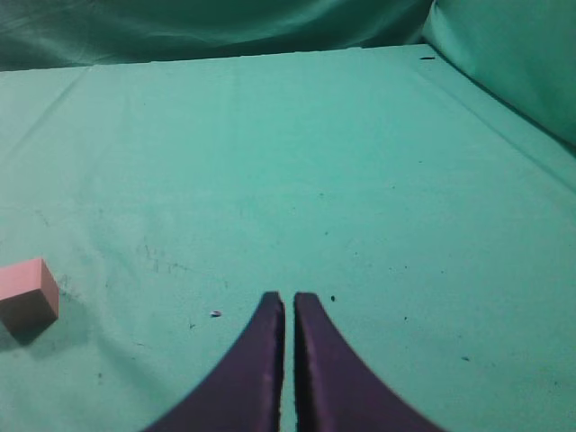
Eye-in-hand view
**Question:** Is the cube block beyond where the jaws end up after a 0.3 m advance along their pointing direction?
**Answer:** No

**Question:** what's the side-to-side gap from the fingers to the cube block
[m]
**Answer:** 0.160 m to the left

